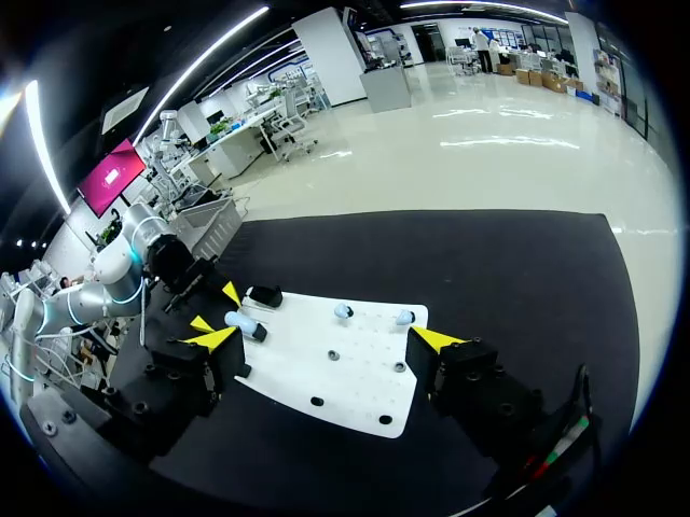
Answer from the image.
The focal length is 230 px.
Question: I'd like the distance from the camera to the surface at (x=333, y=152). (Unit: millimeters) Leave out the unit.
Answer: 2720

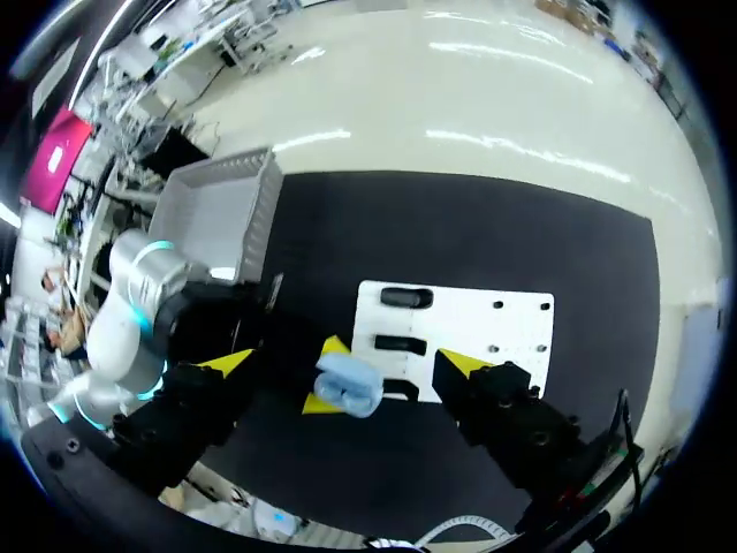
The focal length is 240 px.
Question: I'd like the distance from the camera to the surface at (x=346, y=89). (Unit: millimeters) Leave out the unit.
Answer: 1530

